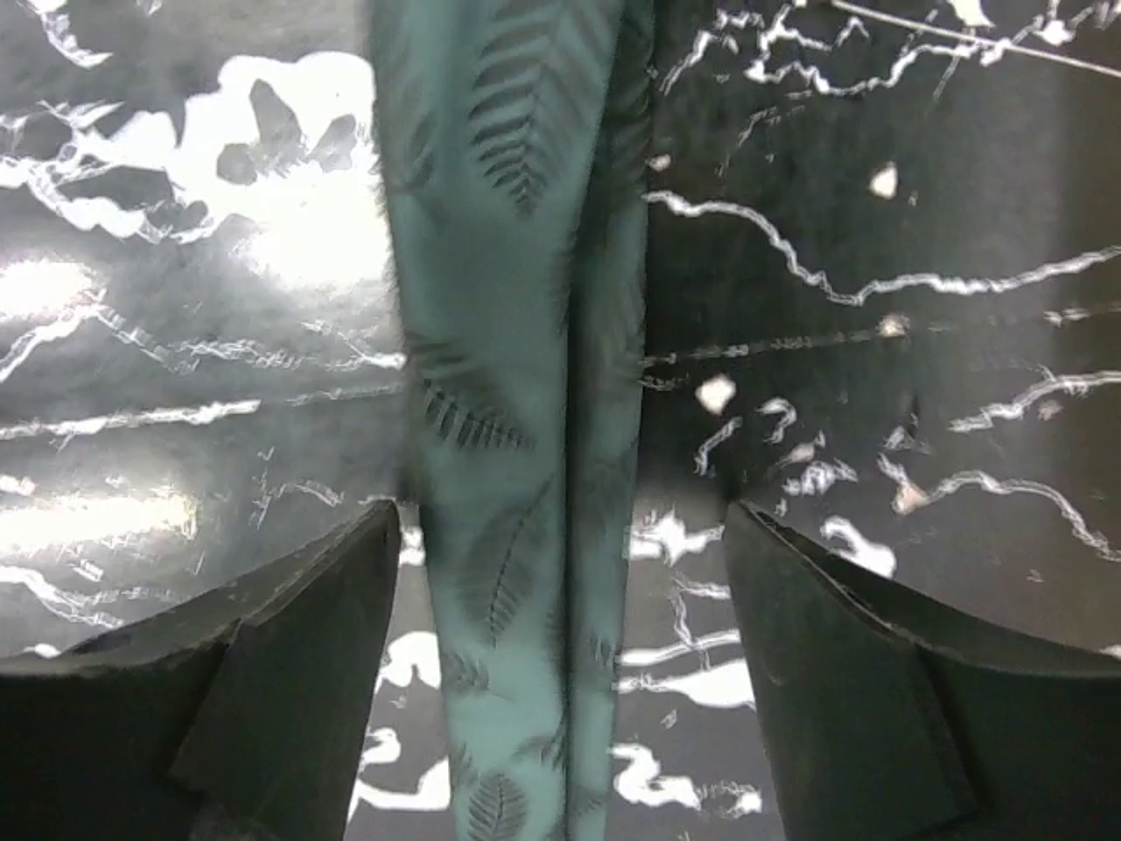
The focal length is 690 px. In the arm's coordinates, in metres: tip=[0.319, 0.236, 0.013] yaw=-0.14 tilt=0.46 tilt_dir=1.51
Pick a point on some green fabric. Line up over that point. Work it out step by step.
Green fabric: at (512, 100)
Going straight down, the gripper lands at: (559, 517)
Gap right in the picture: about -0.005 m
Gap up in the picture: about 0.081 m
Picture right, in the arm's axes = (cos(yaw), sin(yaw)) = (cos(-0.14), sin(-0.14)) = (0.990, -0.140)
Picture up, in the arm's axes = (-sin(yaw), cos(yaw)) = (0.140, 0.990)
Move = gap right * picture right + gap up * picture up = -0.005 * (0.990, -0.140) + 0.081 * (0.140, 0.990) = (0.006, 0.081) m
New position = tip + move = (0.319, 0.236) + (0.006, 0.081) = (0.325, 0.317) m
Length of the move = sqrt(0.006^2 + 0.081^2) = 0.081 m
Lined up before moving (within 0.02 m)? 0.081 >= 0.02, so no
